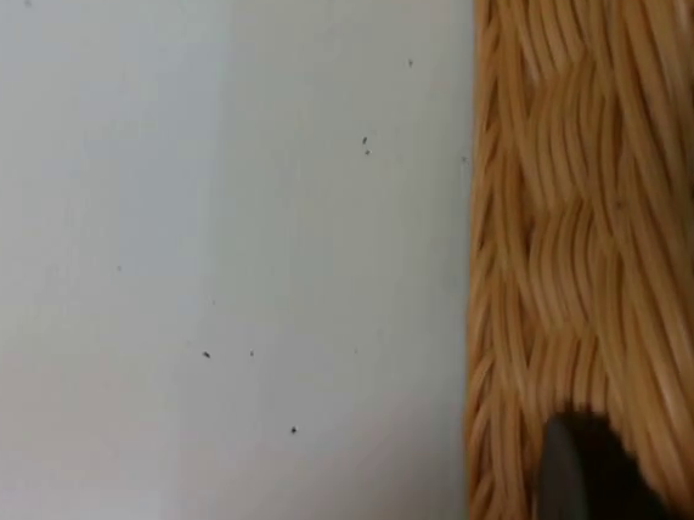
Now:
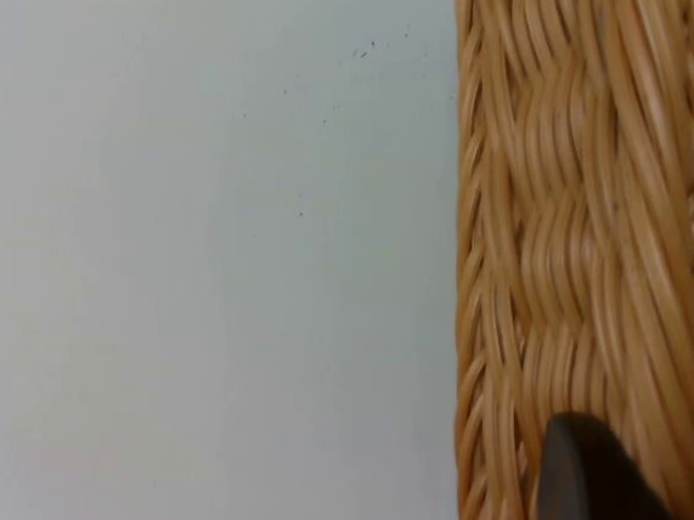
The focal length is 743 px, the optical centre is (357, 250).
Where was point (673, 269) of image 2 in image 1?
moved
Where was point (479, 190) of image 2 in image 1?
moved
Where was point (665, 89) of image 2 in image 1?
moved
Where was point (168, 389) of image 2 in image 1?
out of view
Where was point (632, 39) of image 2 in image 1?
moved
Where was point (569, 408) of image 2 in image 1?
moved
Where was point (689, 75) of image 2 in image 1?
moved
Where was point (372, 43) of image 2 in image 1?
out of view
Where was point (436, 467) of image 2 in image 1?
out of view
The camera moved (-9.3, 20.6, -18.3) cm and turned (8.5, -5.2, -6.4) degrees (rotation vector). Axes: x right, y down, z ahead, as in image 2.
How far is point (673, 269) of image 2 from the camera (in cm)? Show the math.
Same point in image 1: it moved, so can't triangulate
Depth ≈ 10.7 cm
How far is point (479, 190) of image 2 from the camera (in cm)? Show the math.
Same point in image 1: it moved, so can't triangulate
Depth ≈ 14.5 cm
